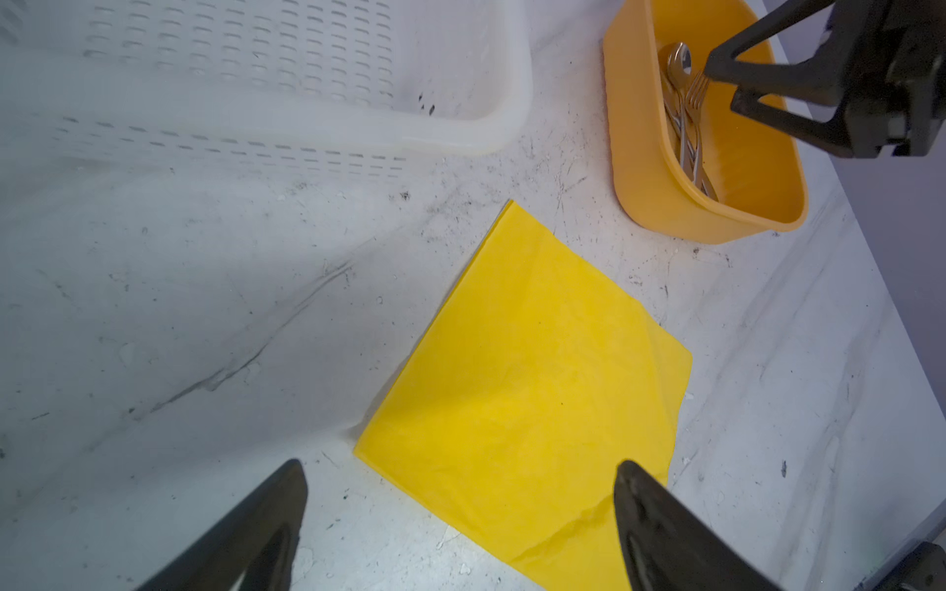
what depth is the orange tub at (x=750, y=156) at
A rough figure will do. ~33 cm.
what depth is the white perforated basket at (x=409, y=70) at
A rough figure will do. ~25 cm.
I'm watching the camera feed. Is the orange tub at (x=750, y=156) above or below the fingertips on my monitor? Above.
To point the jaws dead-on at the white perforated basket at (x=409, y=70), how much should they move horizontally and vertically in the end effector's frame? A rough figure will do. 4 cm to the left and 11 cm up.
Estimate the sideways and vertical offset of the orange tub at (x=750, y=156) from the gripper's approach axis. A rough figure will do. 29 cm to the right and 5 cm up.
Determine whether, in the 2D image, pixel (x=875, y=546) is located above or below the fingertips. Below.
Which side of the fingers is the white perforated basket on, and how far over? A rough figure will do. 4 cm to the left.
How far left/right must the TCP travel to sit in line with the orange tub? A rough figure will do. 29 cm to the right.
